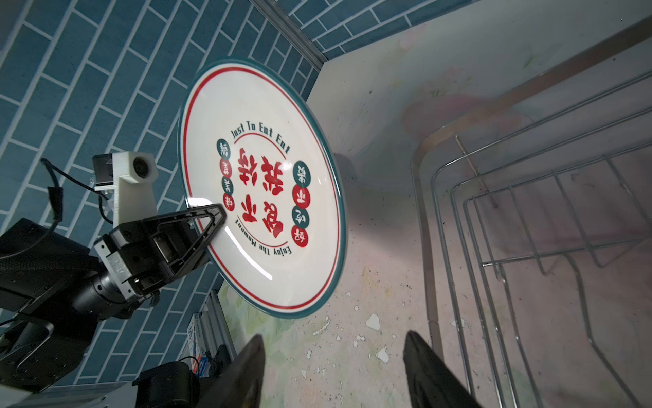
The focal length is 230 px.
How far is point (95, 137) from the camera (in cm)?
48.2
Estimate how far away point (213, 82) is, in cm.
16.5
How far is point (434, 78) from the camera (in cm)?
35.3
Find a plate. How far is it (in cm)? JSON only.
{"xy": [256, 163], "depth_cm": 17.7}
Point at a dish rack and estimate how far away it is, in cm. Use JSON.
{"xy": [542, 221], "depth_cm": 20.7}
